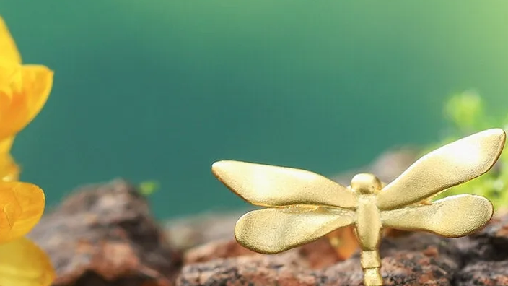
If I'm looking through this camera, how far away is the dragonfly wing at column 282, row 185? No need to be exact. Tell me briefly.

Close to 11 cm.

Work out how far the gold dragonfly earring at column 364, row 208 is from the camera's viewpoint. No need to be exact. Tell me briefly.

I'd estimate 11 cm.

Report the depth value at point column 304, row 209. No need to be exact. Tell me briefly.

Somewhere near 11 cm.

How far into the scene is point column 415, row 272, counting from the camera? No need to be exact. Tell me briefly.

Its depth is about 10 cm.

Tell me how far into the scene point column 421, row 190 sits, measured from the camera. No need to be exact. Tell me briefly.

11 cm from the camera.

